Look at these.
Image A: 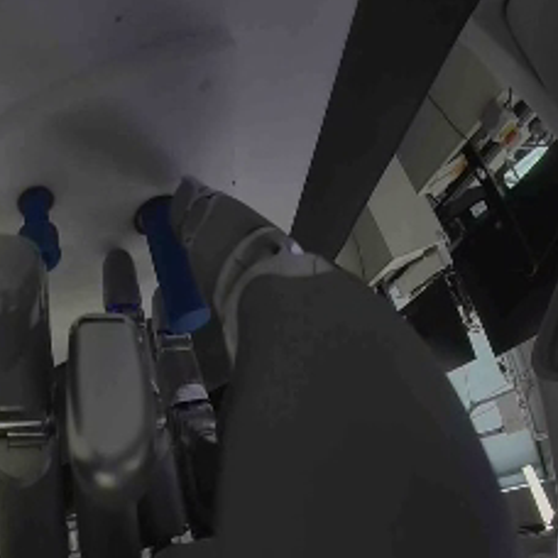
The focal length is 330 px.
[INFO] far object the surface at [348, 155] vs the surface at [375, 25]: surface at [348, 155]
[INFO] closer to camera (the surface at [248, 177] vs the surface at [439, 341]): surface at [248, 177]
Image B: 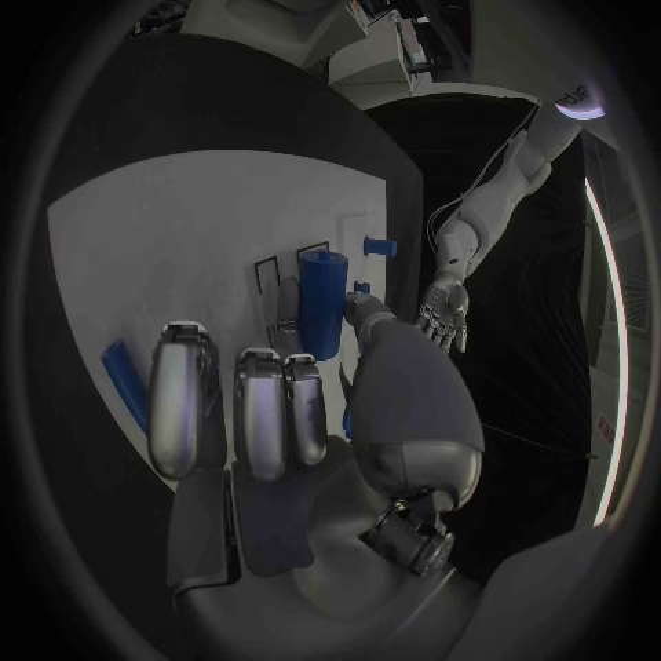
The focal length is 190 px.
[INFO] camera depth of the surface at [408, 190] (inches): 15.9
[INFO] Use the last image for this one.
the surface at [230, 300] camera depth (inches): 4.7
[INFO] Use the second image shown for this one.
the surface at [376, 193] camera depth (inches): 10.5
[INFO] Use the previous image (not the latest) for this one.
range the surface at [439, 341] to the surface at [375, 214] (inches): 26.3
